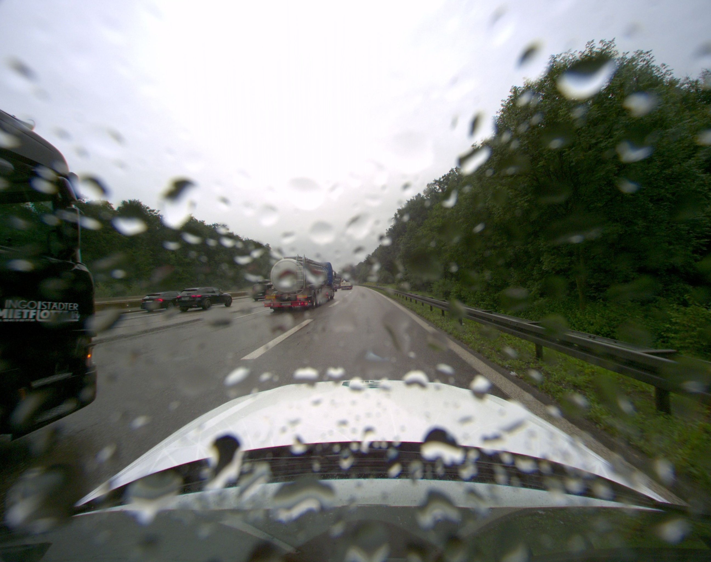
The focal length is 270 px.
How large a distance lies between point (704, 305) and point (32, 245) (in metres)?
12.0

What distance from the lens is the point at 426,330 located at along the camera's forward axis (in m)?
8.09

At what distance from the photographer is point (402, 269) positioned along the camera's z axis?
170 feet

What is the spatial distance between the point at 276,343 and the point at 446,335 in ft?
14.9

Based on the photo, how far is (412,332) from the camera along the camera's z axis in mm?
7851

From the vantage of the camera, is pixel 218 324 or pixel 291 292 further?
pixel 291 292

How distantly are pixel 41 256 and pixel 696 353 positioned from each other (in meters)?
12.2

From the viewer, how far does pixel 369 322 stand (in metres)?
10.0

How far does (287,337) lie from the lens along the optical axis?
7.55 metres

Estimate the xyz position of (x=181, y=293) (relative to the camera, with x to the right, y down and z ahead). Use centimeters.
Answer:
(-1162, 87, 1724)

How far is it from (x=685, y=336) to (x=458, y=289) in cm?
1594

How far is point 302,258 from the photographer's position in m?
16.9

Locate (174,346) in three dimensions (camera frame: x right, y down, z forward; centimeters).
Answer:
(-477, 171, 682)

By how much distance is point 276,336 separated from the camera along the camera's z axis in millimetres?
7901

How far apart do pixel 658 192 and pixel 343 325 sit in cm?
1106

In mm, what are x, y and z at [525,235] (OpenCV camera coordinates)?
(10392, -2703, 16728)

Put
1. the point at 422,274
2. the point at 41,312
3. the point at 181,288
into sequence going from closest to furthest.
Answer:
the point at 41,312
the point at 181,288
the point at 422,274

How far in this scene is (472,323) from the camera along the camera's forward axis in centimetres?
871

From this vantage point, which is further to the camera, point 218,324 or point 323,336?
point 218,324

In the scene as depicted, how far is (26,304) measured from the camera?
2.38 m

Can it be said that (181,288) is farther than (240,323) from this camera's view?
Yes

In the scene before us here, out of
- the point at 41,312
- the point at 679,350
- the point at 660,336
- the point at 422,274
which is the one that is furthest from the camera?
the point at 422,274

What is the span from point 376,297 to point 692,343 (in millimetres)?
22294
